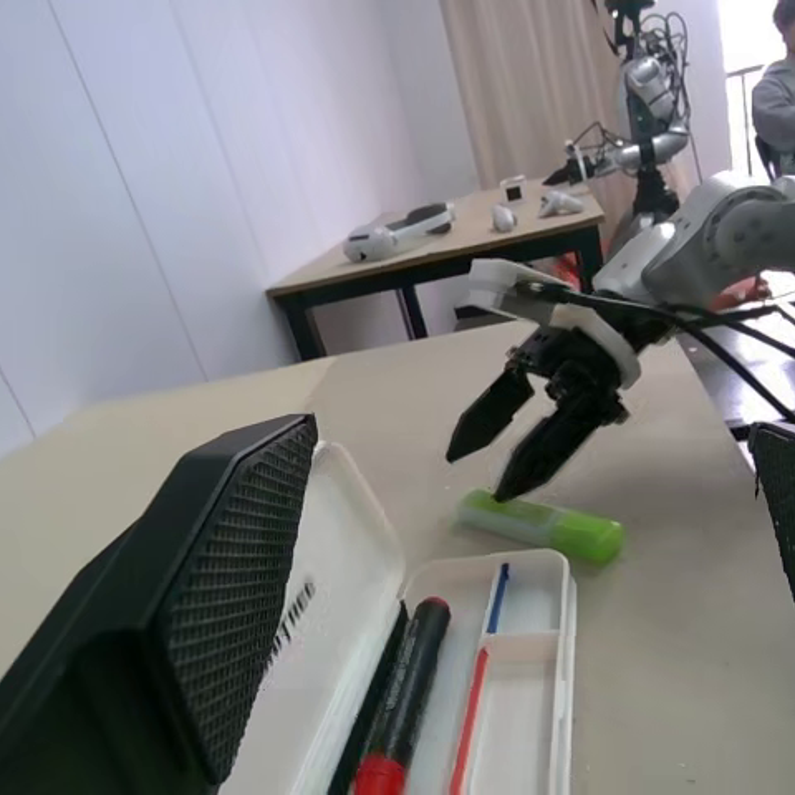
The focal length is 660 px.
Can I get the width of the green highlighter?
Maybe 0.022 m.

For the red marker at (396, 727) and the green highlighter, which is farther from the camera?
The more distant is the green highlighter.

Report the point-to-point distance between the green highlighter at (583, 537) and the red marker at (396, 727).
It's about 0.128 m.

